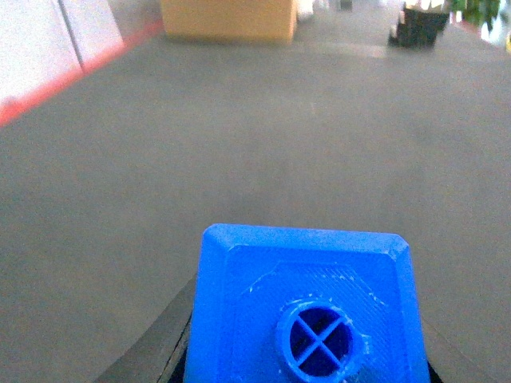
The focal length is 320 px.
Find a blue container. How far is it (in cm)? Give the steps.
Pixel: (299, 305)
Endpoints: (195, 303), (417, 303)
Apparent span = 417 − 195 = 222 px
Physical span ≈ 4.6 cm
Depth = focal length × physical span ÷ apparent span = 320 × 4.6 ÷ 222 = 6.6 cm
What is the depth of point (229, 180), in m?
0.502
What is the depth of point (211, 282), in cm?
6.5
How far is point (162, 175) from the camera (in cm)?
51.4
